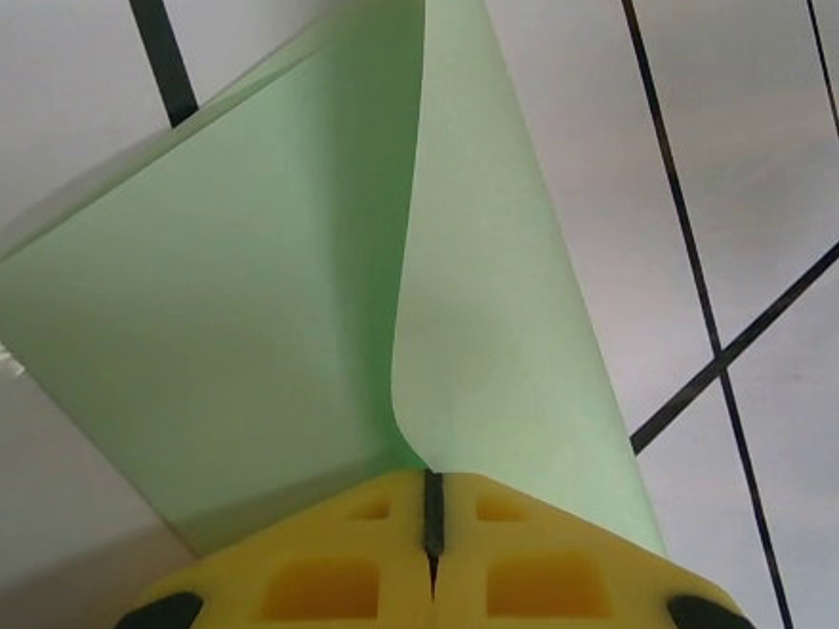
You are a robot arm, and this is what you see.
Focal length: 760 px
left or right of the jaws: the paper seen at 332,256
Tell me briefly. Answer: I'm going with left.
How much more must the gripper move forward for its fingers to be level with the paper seen at 332,256? Answer in inches. Tell me briefly. Answer: 0.6 inches ahead.
